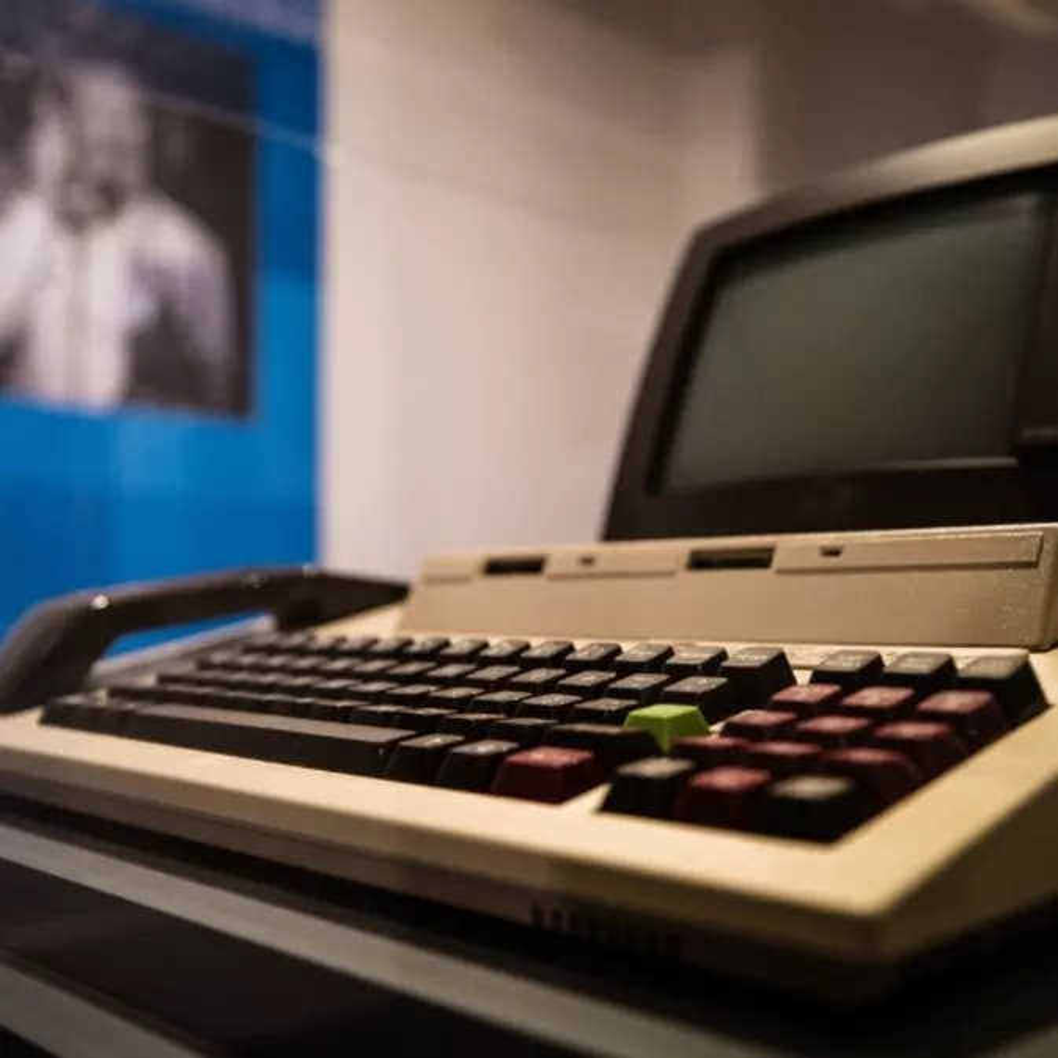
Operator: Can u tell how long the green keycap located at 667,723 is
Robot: 2.0 cm
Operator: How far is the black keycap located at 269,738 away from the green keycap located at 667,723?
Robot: 12.5 cm
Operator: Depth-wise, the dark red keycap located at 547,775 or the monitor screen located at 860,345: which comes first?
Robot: the dark red keycap
